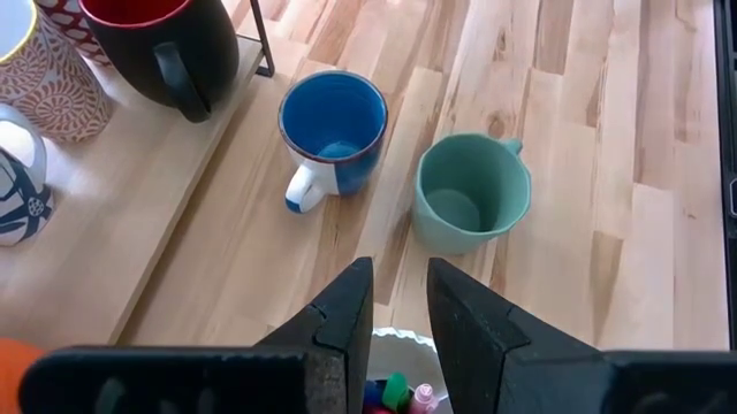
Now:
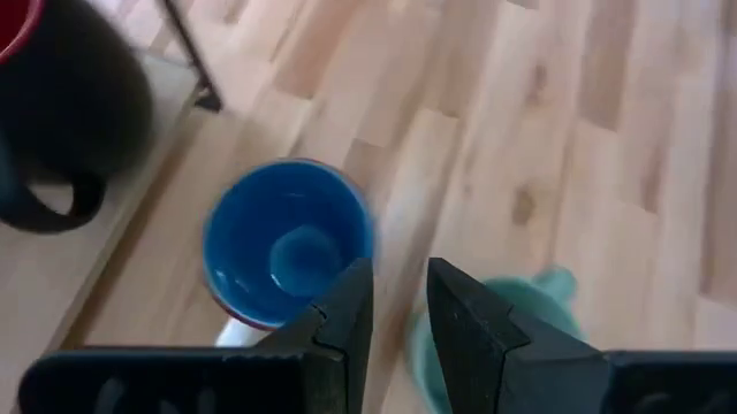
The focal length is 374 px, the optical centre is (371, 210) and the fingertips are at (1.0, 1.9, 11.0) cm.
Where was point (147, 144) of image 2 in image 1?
[232, 89]
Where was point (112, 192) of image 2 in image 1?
[213, 113]
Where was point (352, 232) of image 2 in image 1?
[375, 138]
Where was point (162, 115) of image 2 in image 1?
[240, 70]
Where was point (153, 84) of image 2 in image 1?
[239, 46]
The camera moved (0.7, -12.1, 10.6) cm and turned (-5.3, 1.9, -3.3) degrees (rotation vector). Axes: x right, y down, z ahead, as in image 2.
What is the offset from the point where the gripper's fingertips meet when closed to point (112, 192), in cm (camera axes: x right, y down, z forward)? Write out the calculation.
Same point in image 1: (213, 113)
Lens distortion: small
With the camera's turn undone = (213, 113) rotated by (5.3, -1.9, 3.3) degrees = (200, 63)
Disparity in y = 63 - 192 = -129 px
Pixels from centre = 63 - 210 = -147 px
Depth = (focal length * move down - pixels from centre * move ahead) / disparity = (374 * (-12.1) - (-147) * 10.6) / (-129) = (-4525.4 - (-1558.2)) / (-129) = -2967.2 / (-129) = 23.0 cm
Right of the camera ≈ -16.1 cm
Down from the camera ≈ -1.1 cm
Offset = (right, down, depth) - fingertips = (-16.1, -1.1, 23.0) - (1.0, 1.9, 11.0) = (-17.1, -3.0, 12.0) cm
Between the fingers? no
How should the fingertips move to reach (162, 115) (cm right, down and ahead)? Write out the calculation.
Same point in image 1: (240, 70)
Lens distortion: small
With the camera's turn undone = (240, 70) rotated by (5.3, -1.9, 3.3) degrees = (230, 19)
Disparity in y = 19 - 115 = -96 px
Pixels from centre = 19 - 210 = -191 px
Depth = (focal length * move down - pixels from centre * move ahead) / disparity = (374 * (-12.1) - (-191) * 10.6) / (-96) = (-4525.4 - (-2024.6)) / (-96) = -2500.8 / (-96) = 26.1 cm
Right of the camera = (x - centre x) * depth / focal length = (162 - 371) * 26.1 / 374 = -14.6 cm
Down from the camera = (y - centre y) * depth / focal length = (115 - 210) * 26.1 / 374 = -6.6 cm
Offset = (right, down, depth) - fingertips = (-14.6, -6.6, 26.1) - (1.0, 1.9, 11.0) = (-15.6, -8.5, 15.1) cm
Between the fingers? no
